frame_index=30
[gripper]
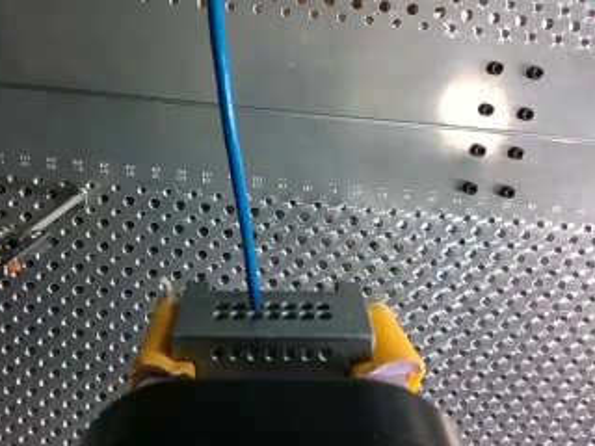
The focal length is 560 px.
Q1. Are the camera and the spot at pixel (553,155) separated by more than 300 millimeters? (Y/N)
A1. Y.

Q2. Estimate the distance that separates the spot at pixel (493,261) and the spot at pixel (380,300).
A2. 97 millimeters.

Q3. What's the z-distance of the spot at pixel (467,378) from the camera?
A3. 501 millimeters.

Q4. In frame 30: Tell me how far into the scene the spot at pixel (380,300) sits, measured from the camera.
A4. 475 millimeters.

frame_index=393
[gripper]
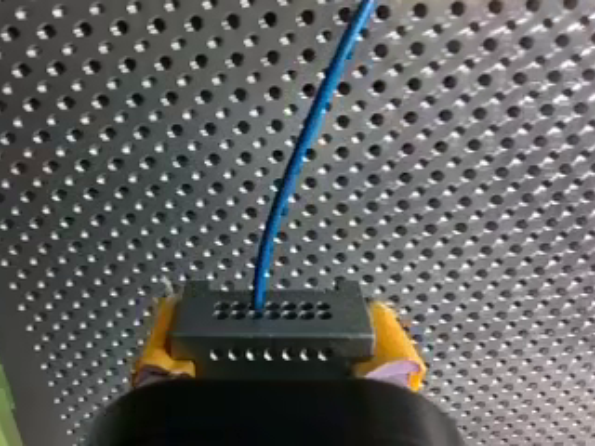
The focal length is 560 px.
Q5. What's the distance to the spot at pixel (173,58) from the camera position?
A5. 312 millimeters.

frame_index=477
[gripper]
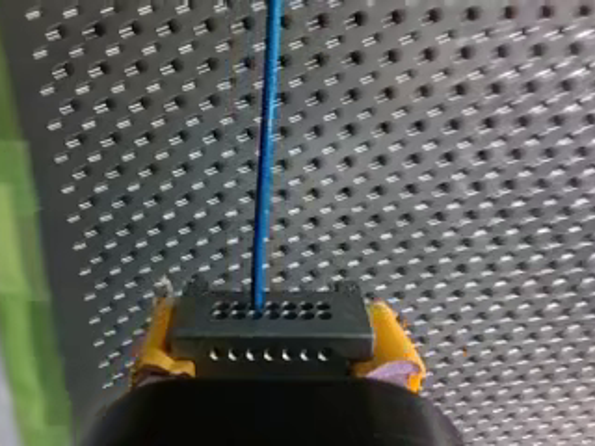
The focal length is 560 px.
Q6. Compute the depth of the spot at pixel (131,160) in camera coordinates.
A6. 333 millimeters.

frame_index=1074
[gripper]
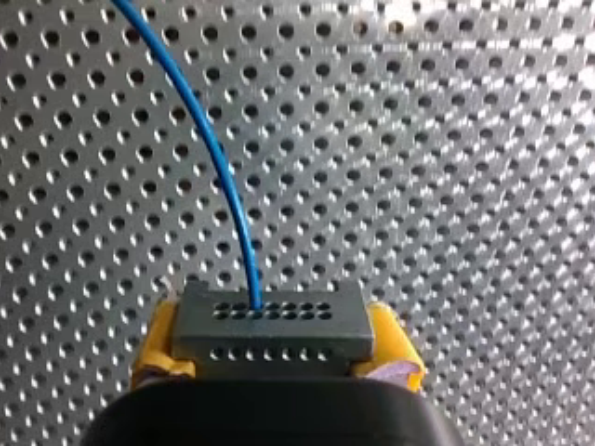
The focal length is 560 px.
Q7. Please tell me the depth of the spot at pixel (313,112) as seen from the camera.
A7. 319 millimeters.

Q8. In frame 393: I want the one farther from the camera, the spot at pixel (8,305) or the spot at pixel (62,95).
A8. The spot at pixel (8,305).

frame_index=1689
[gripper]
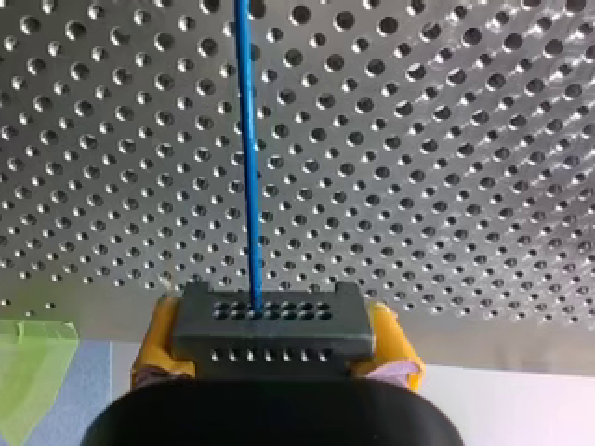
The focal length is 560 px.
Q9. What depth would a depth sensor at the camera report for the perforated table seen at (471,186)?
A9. 328 millimeters.

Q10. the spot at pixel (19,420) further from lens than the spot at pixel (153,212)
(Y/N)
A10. Y.

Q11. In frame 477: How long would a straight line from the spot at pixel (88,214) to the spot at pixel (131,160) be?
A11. 47 millimeters.

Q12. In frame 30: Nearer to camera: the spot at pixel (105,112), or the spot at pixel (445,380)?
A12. The spot at pixel (105,112).

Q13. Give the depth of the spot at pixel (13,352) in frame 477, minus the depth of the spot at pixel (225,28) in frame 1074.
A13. 99 millimeters.

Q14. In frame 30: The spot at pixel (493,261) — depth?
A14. 472 millimeters.

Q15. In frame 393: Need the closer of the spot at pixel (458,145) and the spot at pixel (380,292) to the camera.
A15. The spot at pixel (458,145).

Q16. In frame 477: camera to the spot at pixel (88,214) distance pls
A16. 347 millimeters.

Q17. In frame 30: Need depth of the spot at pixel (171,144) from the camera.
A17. 428 millimeters.

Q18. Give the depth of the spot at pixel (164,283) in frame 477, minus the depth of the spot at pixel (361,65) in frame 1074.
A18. 60 millimeters.

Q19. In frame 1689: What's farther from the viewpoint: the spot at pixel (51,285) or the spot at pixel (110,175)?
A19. The spot at pixel (51,285).

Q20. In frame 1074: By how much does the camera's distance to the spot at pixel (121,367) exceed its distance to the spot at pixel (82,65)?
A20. 66 millimeters.

